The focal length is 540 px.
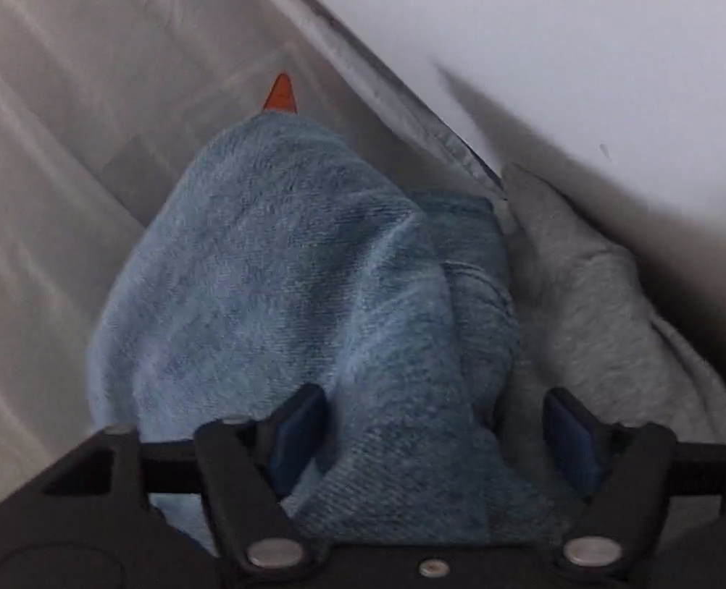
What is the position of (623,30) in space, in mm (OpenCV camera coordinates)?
(46, -48, 80)

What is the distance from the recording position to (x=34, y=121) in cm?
24.5

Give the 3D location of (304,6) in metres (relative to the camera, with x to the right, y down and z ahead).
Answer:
(-0.031, -0.131, 0.222)

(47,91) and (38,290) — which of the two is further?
(38,290)

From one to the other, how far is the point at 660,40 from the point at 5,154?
311 mm

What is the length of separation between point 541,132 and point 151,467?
137 millimetres

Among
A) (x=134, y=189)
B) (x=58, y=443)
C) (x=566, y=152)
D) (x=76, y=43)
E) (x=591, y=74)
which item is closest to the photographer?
(x=591, y=74)

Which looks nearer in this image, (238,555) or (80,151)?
(238,555)

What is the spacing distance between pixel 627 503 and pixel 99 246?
296 millimetres

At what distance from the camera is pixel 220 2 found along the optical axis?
0.235m

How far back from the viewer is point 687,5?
0.061 meters

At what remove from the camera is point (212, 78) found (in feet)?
0.833

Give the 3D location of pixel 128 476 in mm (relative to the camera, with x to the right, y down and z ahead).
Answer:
(-37, 28, 75)

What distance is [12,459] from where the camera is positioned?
0.327 m

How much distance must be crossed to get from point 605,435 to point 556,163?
0.102 meters

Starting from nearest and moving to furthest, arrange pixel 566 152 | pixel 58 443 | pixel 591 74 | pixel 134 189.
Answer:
1. pixel 591 74
2. pixel 566 152
3. pixel 134 189
4. pixel 58 443

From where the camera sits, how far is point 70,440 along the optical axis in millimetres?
332

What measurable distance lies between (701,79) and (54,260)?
31.9 cm

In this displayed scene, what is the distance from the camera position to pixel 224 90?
258 millimetres

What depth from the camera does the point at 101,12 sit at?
0.227 meters

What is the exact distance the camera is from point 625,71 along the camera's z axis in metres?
0.091

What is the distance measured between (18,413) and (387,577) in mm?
362

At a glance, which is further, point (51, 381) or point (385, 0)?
point (51, 381)
